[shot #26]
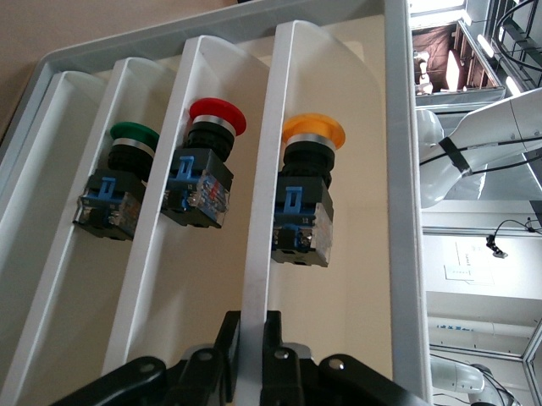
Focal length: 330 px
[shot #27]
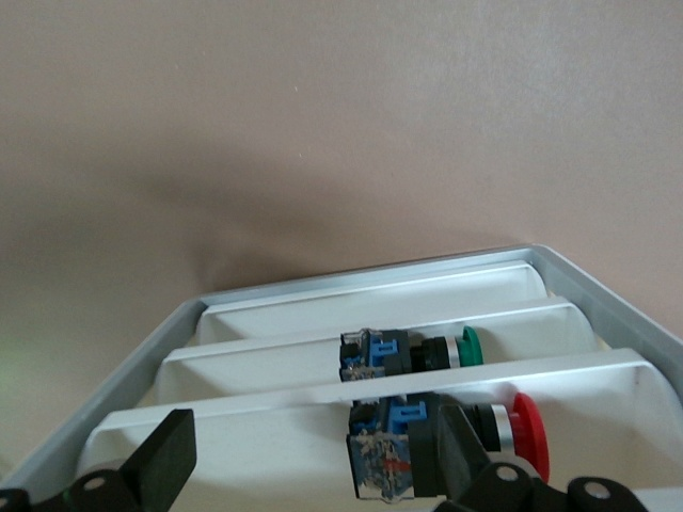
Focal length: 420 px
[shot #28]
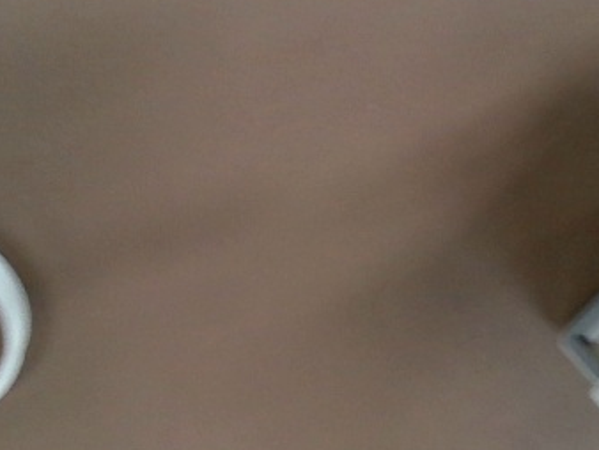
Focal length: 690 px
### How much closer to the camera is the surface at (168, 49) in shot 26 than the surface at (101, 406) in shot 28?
269 millimeters.

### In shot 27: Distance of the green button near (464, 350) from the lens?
~220 millimeters.

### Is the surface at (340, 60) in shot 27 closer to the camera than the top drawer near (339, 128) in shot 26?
No.

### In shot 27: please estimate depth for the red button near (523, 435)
~158 millimeters.

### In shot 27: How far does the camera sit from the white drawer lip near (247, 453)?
~194 millimeters.

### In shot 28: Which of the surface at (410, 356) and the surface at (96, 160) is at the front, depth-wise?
The surface at (96, 160).

